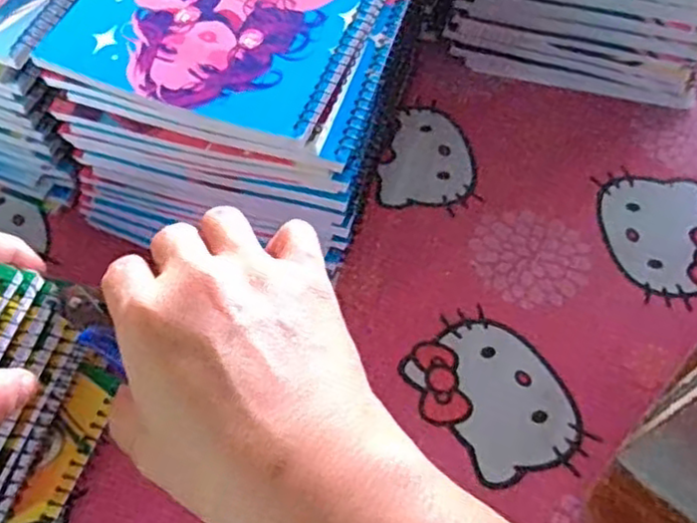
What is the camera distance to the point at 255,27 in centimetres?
34.2

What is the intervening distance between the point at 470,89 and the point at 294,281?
0.29 meters

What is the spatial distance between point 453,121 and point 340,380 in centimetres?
28.7

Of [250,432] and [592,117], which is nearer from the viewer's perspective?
[250,432]

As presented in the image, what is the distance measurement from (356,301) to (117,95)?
0.570 feet

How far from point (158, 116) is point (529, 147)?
0.24 meters

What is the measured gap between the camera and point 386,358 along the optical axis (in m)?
0.39

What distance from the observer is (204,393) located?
204 mm

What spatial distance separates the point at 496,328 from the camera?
0.40 meters

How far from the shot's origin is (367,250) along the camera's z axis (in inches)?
16.39

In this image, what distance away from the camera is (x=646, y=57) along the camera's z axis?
44.4 cm

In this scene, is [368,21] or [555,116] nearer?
[368,21]

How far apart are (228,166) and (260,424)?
6.83 inches

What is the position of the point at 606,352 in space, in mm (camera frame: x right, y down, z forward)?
(138, 47, 389)

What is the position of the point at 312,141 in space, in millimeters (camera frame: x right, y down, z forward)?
(-17, -56, 316)

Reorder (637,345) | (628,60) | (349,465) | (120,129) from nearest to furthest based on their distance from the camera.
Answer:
(349,465) < (120,129) < (637,345) < (628,60)

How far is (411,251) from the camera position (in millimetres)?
417

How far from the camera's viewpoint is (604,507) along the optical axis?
351 millimetres

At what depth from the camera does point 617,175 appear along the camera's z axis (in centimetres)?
44.1

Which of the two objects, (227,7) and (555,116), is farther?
(555,116)

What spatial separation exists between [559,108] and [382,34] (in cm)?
16.6

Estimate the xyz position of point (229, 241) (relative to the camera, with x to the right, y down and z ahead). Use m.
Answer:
(-0.042, -0.007, 0.244)

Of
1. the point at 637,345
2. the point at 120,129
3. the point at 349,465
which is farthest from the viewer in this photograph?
the point at 637,345
